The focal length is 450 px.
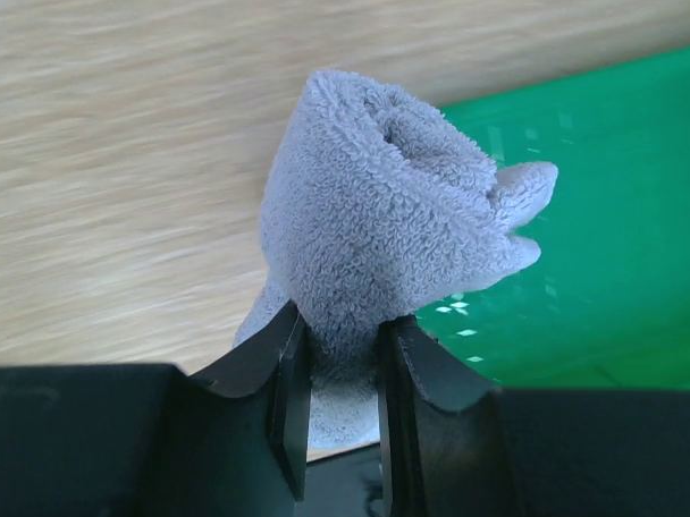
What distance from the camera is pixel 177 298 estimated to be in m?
0.33

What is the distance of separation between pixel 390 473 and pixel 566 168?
0.988 ft

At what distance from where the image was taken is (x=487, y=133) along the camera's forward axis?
1.037 feet

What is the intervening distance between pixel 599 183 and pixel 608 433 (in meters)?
0.36

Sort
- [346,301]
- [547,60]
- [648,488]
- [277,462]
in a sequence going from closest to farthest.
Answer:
[648,488], [277,462], [346,301], [547,60]

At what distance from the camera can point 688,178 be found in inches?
13.48

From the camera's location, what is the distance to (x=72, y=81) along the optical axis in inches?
11.22

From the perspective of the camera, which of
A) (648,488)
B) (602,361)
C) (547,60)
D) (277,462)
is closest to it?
(648,488)

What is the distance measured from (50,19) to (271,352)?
0.985 feet

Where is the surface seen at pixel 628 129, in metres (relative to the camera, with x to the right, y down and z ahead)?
(0.214, -0.097, 0.327)

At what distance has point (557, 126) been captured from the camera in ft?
1.05

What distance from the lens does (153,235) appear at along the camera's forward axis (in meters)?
0.32

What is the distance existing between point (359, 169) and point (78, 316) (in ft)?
0.97

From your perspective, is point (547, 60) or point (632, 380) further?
point (632, 380)

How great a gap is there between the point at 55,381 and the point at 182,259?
0.991 feet

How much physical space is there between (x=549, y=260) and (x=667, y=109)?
14.3 centimetres

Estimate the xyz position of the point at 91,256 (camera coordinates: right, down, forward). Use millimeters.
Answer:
(-179, -1, 314)

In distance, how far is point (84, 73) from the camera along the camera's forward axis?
0.934 feet

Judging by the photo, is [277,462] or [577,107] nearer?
[277,462]

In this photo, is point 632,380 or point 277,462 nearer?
point 277,462

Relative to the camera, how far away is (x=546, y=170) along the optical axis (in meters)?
0.13

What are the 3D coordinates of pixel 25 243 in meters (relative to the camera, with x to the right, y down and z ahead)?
(-0.220, -0.011, 0.307)

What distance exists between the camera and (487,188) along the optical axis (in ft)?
0.42
